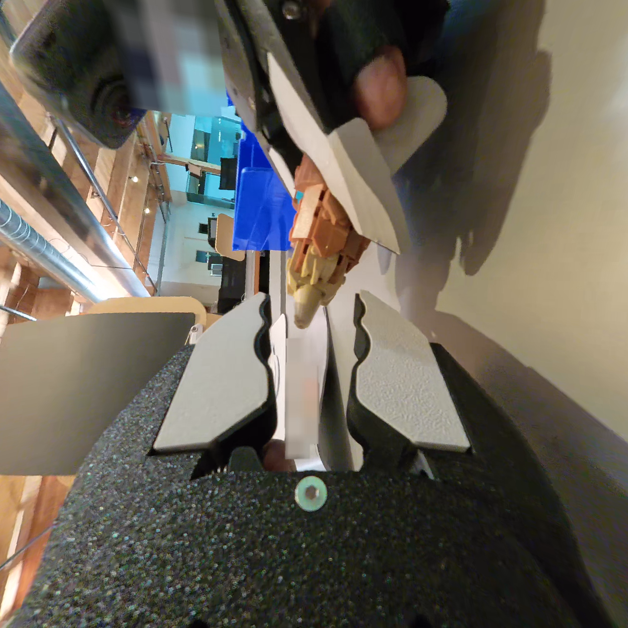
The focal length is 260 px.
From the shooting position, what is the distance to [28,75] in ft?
0.33

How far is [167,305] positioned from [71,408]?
0.25 meters

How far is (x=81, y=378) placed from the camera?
50.3 centimetres

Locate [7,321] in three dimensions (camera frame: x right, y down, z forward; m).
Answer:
(-3.688, 0.093, 3.172)

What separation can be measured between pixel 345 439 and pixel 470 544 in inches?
8.07

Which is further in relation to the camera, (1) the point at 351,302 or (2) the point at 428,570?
(1) the point at 351,302

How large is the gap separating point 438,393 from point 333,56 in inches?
4.74

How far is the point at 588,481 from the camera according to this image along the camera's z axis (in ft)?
0.27

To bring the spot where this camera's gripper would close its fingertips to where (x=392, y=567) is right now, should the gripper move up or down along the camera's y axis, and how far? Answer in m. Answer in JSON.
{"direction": "down", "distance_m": 0.049}

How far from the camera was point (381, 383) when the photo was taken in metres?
0.08

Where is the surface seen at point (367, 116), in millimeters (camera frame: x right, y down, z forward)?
(20, -74, 100)

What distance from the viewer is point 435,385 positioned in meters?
0.08

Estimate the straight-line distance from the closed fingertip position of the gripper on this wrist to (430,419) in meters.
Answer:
0.09

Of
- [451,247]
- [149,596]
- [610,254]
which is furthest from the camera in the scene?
[451,247]

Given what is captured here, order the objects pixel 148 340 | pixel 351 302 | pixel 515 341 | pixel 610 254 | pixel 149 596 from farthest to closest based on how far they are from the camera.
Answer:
pixel 148 340 → pixel 351 302 → pixel 515 341 → pixel 610 254 → pixel 149 596

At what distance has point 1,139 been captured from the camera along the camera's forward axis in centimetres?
206.8

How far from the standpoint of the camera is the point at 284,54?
0.09 meters

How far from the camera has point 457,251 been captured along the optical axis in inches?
5.28

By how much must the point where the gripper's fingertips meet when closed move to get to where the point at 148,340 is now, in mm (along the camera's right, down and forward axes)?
(-326, 61, 378)

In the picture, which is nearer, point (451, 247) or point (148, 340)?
point (451, 247)

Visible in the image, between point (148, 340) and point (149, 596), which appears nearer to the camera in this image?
point (149, 596)

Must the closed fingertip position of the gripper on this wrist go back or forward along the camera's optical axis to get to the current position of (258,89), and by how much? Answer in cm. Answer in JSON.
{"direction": "back", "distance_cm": 2.2}

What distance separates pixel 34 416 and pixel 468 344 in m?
0.72

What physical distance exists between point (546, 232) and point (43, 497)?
600.1 centimetres

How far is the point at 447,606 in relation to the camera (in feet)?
0.12

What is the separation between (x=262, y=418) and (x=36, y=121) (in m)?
5.15

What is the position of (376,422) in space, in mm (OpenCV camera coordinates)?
(16, 28, 67)
